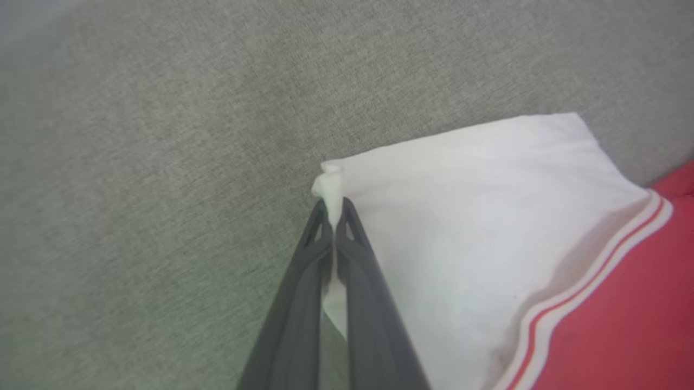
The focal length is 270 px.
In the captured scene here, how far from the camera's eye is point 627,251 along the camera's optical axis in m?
0.114

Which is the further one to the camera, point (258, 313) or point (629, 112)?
point (629, 112)

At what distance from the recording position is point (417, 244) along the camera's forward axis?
114 mm

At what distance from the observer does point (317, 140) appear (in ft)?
0.385

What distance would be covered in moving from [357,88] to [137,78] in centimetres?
10.0

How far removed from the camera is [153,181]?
0.368 ft

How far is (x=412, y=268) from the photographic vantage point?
11.3 centimetres

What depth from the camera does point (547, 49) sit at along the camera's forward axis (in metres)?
0.129

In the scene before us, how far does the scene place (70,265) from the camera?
0.107 metres

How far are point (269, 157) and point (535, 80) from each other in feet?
0.435

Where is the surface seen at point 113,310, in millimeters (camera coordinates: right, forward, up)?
(-98, 106, -54)

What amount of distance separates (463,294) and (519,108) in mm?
91

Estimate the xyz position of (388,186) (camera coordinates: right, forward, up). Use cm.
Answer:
(1.9, 11.7, -0.1)

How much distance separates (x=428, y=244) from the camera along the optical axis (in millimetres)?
114

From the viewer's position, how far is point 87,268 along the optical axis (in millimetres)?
107

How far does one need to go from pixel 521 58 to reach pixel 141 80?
0.180 m

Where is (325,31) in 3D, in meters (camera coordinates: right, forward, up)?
(-0.010, 0.123, 0.071)

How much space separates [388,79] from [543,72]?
0.079 m

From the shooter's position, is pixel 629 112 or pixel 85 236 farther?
pixel 629 112

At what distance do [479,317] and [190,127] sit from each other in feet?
0.493
